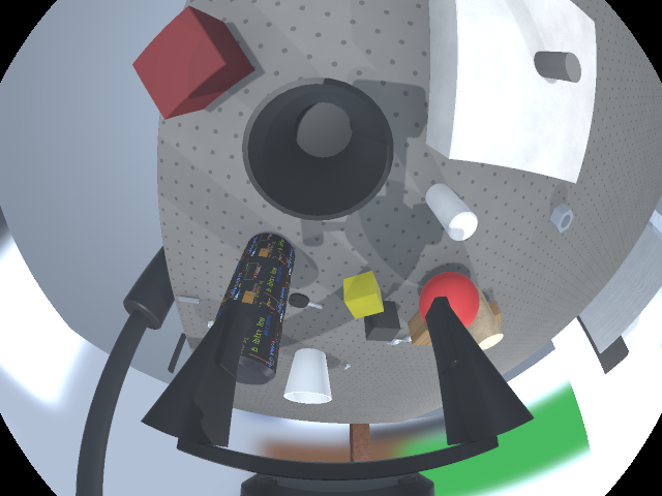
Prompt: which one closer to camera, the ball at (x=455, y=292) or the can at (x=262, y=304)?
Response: can

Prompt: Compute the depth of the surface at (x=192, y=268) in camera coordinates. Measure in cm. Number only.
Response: 26

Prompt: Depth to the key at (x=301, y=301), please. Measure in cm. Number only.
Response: 28

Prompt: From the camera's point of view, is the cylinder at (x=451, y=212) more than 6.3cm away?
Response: Yes.

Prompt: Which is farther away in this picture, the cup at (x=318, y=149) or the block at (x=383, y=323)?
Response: block

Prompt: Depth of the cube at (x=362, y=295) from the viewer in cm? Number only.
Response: 23

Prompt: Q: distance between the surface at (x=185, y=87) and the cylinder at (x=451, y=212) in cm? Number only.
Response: 20

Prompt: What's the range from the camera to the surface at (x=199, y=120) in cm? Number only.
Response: 15

